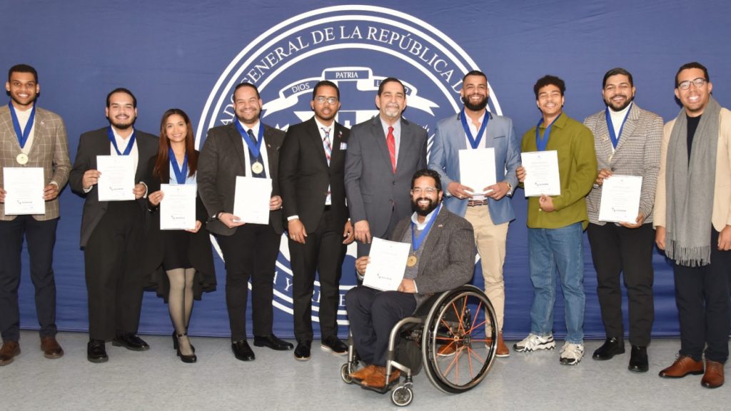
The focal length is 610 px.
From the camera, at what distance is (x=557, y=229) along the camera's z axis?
383 cm

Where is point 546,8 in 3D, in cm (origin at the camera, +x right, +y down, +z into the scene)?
(129, -140, 432)

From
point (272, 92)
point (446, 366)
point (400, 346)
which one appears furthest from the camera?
point (272, 92)

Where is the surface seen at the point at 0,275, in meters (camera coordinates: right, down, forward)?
(-2.38, 0.45, 3.96)

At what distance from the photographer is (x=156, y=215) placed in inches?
153

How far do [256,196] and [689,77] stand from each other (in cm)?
263

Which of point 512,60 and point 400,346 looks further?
point 512,60

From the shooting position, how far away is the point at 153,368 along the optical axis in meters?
3.79

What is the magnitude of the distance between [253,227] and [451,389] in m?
1.66

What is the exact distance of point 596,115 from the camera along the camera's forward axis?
3941mm

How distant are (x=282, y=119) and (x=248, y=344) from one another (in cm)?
165

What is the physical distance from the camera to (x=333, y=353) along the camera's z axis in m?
4.06

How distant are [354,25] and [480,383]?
263 centimetres

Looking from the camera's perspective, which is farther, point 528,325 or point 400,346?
point 528,325

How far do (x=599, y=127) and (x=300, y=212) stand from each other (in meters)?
1.99

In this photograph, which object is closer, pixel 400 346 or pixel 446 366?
pixel 400 346

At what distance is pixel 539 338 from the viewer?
407 cm

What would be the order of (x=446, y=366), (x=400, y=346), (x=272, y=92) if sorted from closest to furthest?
1. (x=400, y=346)
2. (x=446, y=366)
3. (x=272, y=92)

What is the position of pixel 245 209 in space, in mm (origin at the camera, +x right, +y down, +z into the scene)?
(-762, 25, 3850)

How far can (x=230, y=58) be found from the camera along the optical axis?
4.52 metres

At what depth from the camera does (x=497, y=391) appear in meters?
3.35

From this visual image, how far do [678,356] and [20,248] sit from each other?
4.24m

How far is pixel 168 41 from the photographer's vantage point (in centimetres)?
454
